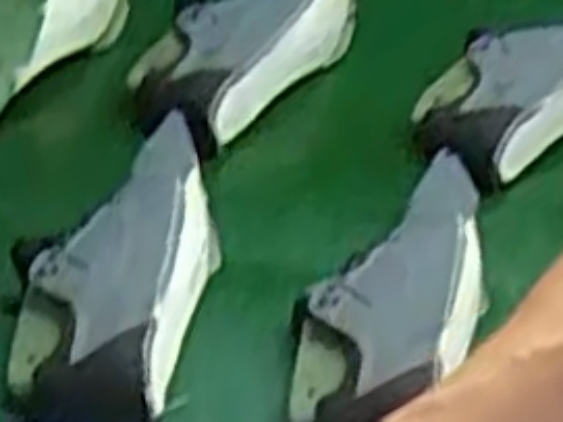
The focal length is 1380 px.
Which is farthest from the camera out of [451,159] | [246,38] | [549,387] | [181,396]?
[246,38]

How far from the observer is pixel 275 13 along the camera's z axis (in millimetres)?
1289

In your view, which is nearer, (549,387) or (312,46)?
(549,387)

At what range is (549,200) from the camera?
1284 mm

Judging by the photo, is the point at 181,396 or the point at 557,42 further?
the point at 557,42

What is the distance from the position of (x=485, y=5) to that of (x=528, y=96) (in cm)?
23.4

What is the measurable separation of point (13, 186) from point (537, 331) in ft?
2.55

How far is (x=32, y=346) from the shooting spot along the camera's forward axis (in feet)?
3.35

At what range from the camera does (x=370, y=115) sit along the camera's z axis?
4.422 feet

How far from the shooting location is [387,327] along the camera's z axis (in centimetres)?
102.8

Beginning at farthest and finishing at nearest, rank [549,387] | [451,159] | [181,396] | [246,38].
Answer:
[246,38] > [451,159] > [181,396] > [549,387]

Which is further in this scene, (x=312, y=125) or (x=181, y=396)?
(x=312, y=125)

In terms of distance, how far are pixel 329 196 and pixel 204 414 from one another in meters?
0.31

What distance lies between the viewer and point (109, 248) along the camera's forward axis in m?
1.05

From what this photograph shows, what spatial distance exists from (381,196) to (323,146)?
89mm

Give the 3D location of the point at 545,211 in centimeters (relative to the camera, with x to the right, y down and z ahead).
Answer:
(24.5, 0.0, 128.9)

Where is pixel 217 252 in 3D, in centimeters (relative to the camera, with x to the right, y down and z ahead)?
(-5.3, 3.4, 113.1)

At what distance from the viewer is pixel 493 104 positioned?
1.23 m

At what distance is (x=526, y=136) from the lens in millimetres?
1256

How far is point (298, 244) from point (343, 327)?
17.5cm

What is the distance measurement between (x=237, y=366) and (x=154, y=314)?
0.08m

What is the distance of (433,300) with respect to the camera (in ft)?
3.45

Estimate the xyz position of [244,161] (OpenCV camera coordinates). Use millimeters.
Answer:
(-35, -46, 1272)
